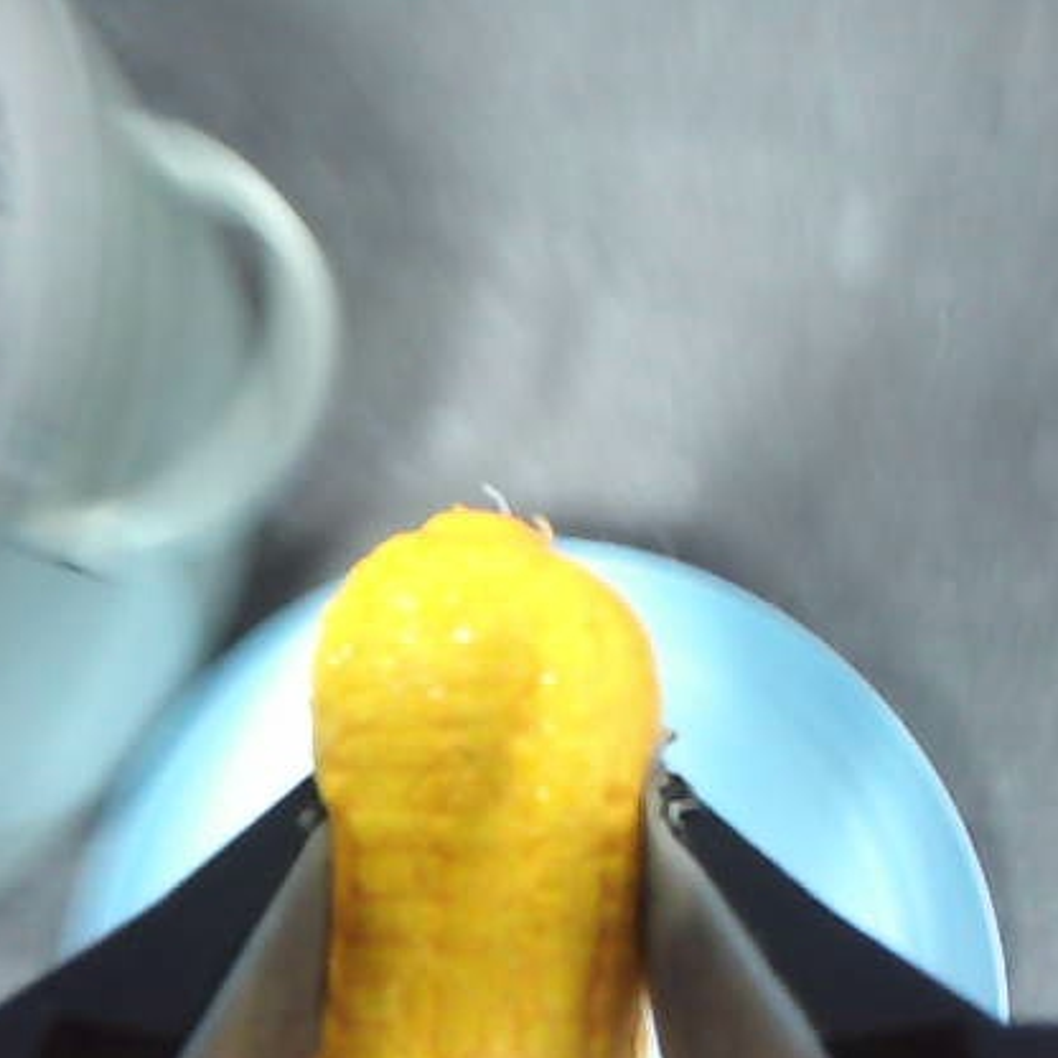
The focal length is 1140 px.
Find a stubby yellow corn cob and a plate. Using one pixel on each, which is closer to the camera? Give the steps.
Stubby yellow corn cob: pixel (487, 695), depth ~ 11.0 cm
Plate: pixel (792, 748), depth ~ 27.2 cm
Comparison: 11.0 < 27.2
Answer: stubby yellow corn cob
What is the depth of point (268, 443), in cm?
17.6
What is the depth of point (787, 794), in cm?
27.2
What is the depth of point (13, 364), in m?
0.165
